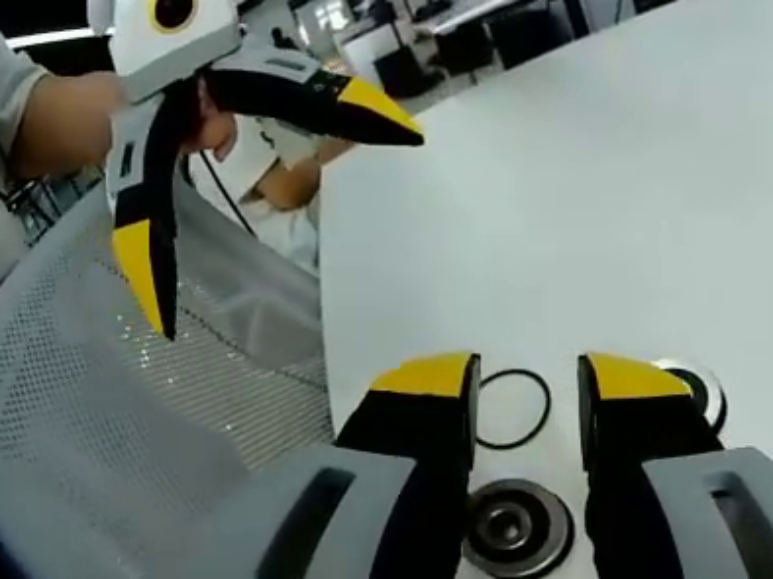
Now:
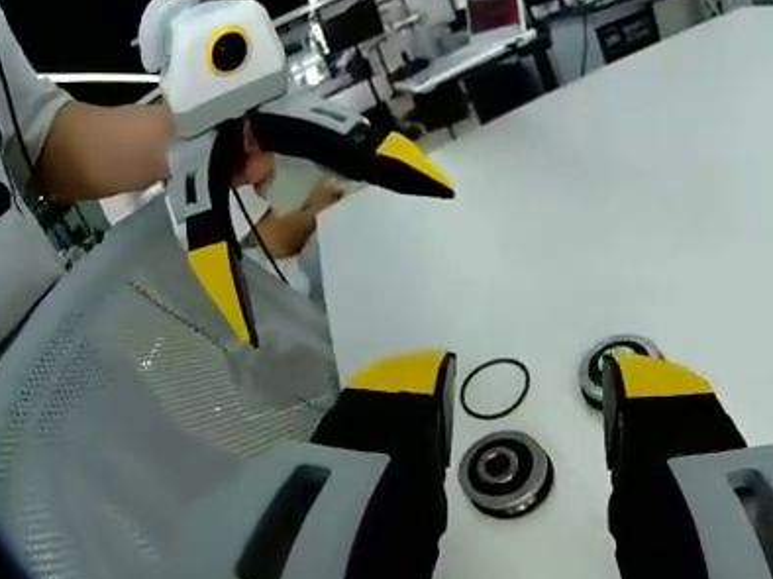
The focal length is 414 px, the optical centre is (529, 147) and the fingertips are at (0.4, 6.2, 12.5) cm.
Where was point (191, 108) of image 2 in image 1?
[136, 71]
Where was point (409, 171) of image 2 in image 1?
[377, 119]
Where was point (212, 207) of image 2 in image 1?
[145, 179]
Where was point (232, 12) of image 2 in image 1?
out of view
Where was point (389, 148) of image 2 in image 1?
[352, 94]
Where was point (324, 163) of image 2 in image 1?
[286, 119]
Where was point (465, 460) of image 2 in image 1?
[470, 506]
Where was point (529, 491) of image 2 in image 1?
[544, 559]
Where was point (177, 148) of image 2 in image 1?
[125, 114]
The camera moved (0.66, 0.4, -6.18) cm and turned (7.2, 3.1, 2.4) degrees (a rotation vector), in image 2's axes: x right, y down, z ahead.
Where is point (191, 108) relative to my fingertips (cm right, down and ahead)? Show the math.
In image 1: (136, 71)
Lens distortion: too large to triangulate
Estimated depth ≈ 17.0 cm
Right of the camera ≈ -18.5 cm
Down from the camera ≈ -2.1 cm
Offset = (right, down, depth) − fingertips = (-18.5, -2.1, 17.0) − (0.4, 6.2, 12.5) = (-18.9, -8.3, 4.5) cm
Would the fingertips close on that exact spot? no
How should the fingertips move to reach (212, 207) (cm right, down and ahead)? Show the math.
In image 1: (145, 179)
Lens distortion: too large to triangulate
Estimated depth ≈ 15.6 cm
Right of the camera ≈ -15.3 cm
Down from the camera ≈ 2.9 cm
Offset = (right, down, depth) − fingertips = (-15.3, 2.9, 15.6) − (0.4, 6.2, 12.5) = (-15.7, -3.3, 3.1) cm
Would the fingertips close on that exact spot? no
